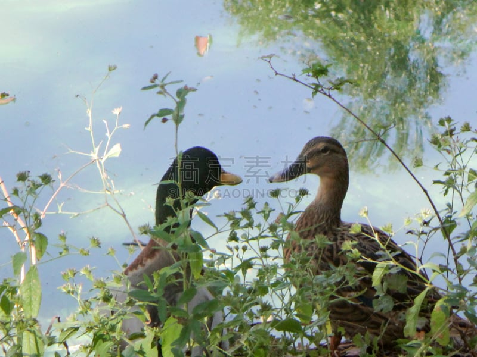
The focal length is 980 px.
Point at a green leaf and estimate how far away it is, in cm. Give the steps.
Location: (31, 293)
Opposite edges: (30, 316), (31, 265)
Size in the image = √((31 - 30)² + (316 - 265)²) = 51 px
Physical size ≈ 6.0 cm
Depth = focal length · physical size / size in the image = 980 · 6.0 / 51 = 115.3 cm
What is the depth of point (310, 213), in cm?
166.9
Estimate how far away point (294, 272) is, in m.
1.167
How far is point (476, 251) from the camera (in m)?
1.192
